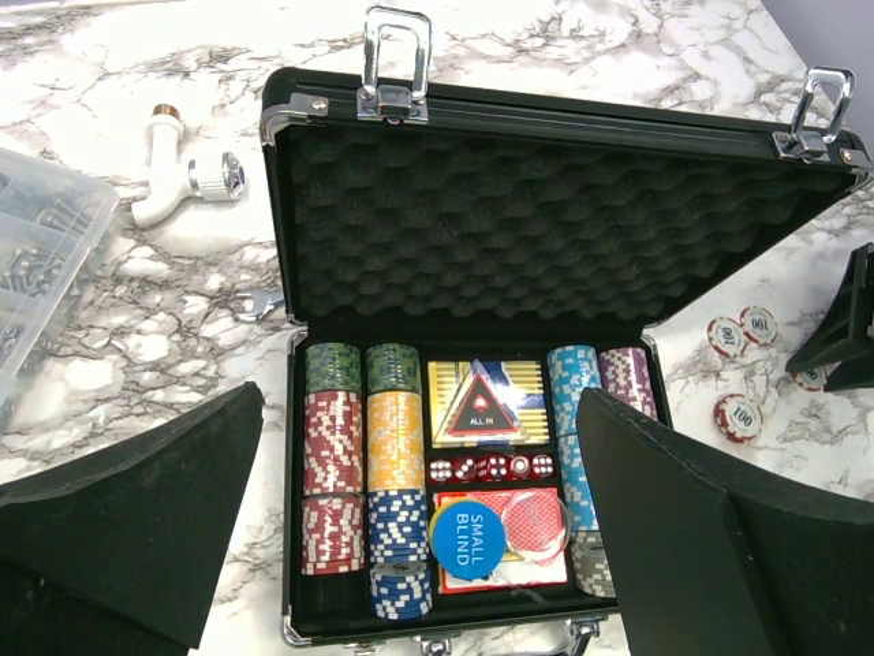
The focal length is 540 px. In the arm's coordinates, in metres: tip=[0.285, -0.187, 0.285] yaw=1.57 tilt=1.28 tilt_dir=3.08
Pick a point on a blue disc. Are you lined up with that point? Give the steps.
Blue disc: pixel (469, 540)
Going straight down, the gripper lands at: (359, 493)
Gap right in the image ≈ 0.075 m
Gap up in the image ≈ -0.028 m
Image right, in the arm's axes = (cos(yaw), sin(yaw)) = (cos(1.57), sin(1.57)) = (0.001, 1.000)
Image up, in the arm's axes = (-sin(yaw), cos(yaw)) = (-1.000, 0.001)
Move = gap right * image right + gap up * image up = 0.075 * (0.001, 1.000) + (-0.028) * (-1.000, 0.001) = (0.028, 0.075) m
Goal = tip + move = (0.285, -0.187) + (0.028, 0.075) = (0.313, -0.112) m
Distance to move = sqrt(0.028^2 + 0.075^2) = 0.080 m
Lined up (within 0.02 m)? 0.080 >= 0.02, so no
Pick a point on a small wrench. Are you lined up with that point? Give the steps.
Small wrench: pixel (265, 299)
Going straight down, the gripper lands at: (359, 493)
Gap right in the image ≈ -0.081 m
Gap up in the image ≈ 0.151 m
Image right, in the arm's axes = (cos(yaw), sin(yaw)) = (cos(1.57), sin(1.57)) = (0.001, 1.000)
Image up, in the arm's axes = (-sin(yaw), cos(yaw)) = (-1.000, 0.001)
Move = gap right * image right + gap up * image up = -0.081 * (0.001, 1.000) + 0.151 * (-1.000, 0.001) = (-0.151, -0.081) m
Goal = tip + move = (0.285, -0.187) + (-0.151, -0.081) = (0.134, -0.268) m
Distance to move = sqrt((-0.151)^2 + (-0.081)^2) = 0.171 m
Lined up (within 0.02 m)? 0.171 >= 0.02, so no
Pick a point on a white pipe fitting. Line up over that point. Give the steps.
White pipe fitting: pixel (174, 181)
Going straight down, the gripper lands at: (359, 493)
Gap right in the image ≈ -0.161 m
Gap up in the image ≈ 0.239 m
Image right, in the arm's axes = (cos(yaw), sin(yaw)) = (cos(1.57), sin(1.57)) = (0.001, 1.000)
Image up, in the arm's axes = (-sin(yaw), cos(yaw)) = (-1.000, 0.001)
Move = gap right * image right + gap up * image up = -0.161 * (0.001, 1.000) + 0.239 * (-1.000, 0.001) = (-0.239, -0.161) m
Goal = tip + move = (0.285, -0.187) + (-0.239, -0.161) = (0.046, -0.348) m
Distance to move = sqrt((-0.239)^2 + (-0.161)^2) = 0.288 m
Lined up before moving (within 0.02 m)? 0.288 >= 0.02, so no
